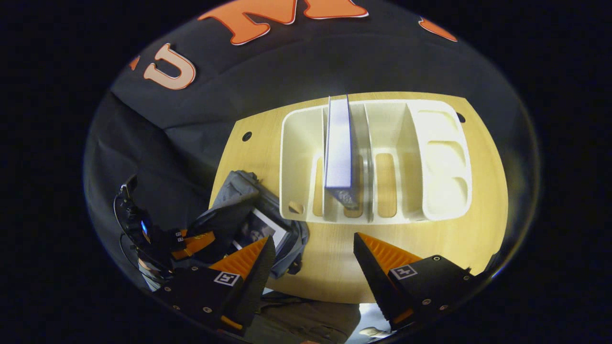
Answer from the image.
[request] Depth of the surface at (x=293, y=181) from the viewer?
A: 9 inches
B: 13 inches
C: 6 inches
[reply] B
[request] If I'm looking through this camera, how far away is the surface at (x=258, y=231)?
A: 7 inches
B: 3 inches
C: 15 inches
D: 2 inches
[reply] C
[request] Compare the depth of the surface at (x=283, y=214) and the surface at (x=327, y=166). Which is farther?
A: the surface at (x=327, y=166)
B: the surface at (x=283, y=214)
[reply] B
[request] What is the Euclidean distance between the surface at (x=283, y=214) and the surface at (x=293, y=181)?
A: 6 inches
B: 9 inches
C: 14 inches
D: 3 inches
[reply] D
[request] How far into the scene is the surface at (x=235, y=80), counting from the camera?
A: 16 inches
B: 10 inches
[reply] A
